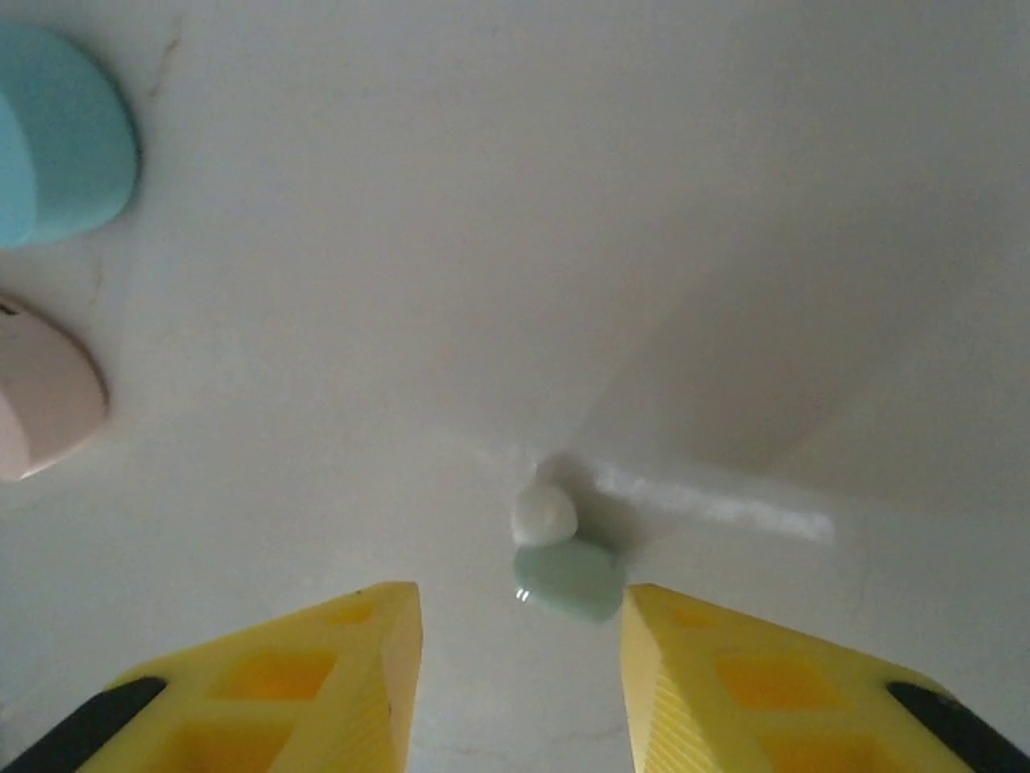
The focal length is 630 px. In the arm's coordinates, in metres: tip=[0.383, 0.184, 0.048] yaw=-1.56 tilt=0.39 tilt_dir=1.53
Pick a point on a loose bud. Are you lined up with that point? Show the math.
Loose bud: pixel (565, 577)
Where the gripper would land: (582, 500)
Error right in the picture ≈ 0.000 m
Error up in the picture ≈ -0.011 m
Picture right, in the arm's axes = (cos(yaw), sin(yaw)) = (cos(-1.56), sin(-1.56)) = (0.011, -1.000)
Picture up, in the arm's axes = (-sin(yaw), cos(yaw)) = (1.000, 0.011)
Move = error right × picture right + error up × picture up = 0.000 × (0.011, -1.000) + (-0.011) × (1.000, 0.011) = (-0.011, 0.000) m
New position = tip + move = (0.383, 0.184) + (-0.011, 0.000) = (0.372, 0.184) m
Distance to move = √((-0.011)² + 0.000²) = 0.011 m
Lined up (within 0.02 m)? 0.011 < 0.02, so yes
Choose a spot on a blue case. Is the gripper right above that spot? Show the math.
Blue case: pixel (55, 139)
Where the gripper would land: (582, 500)
Error right in the picture ≈ -0.094 m
Error up in the picture ≈ 0.063 m
Picture right, in the arm's axes = (cos(yaw), sin(yaw)) = (cos(-1.56), sin(-1.56)) = (0.011, -1.000)
Picture up, in the arm's axes = (-sin(yaw), cos(yaw)) = (1.000, 0.011)
Move = error right × picture right + error up × picture up = -0.094 × (0.011, -1.000) + 0.063 × (1.000, 0.011) = (0.062, 0.095) m
New position = tip + move = (0.383, 0.184) + (0.062, 0.095) = (0.445, 0.279) m
Distance to move = √(0.062² + 0.095²) = 0.113 m
Lined up (within 0.02 m)? 0.113 ≥ 0.02, so no
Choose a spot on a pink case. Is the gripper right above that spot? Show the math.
Pink case: pixel (39, 403)
Where the gripper would land: (582, 500)
Error right in the picture ≈ -0.133 m
Error up in the picture ≈ 0.002 m
Picture right, in the arm's axes = (cos(yaw), sin(yaw)) = (cos(-1.56), sin(-1.56)) = (0.011, -1.000)
Picture up, in the arm's axes = (-sin(yaw), cos(yaw)) = (1.000, 0.011)
Move = error right × picture right + error up × picture up = -0.133 × (0.011, -1.000) + 0.002 × (1.000, 0.011) = (0.001, 0.133) m
New position = tip + move = (0.383, 0.184) + (0.001, 0.133) = (0.384, 0.317) m
Distance to move = √(0.001² + 0.133²) = 0.133 m
Lined up (within 0.02 m)? 0.133 ≥ 0.02, so no
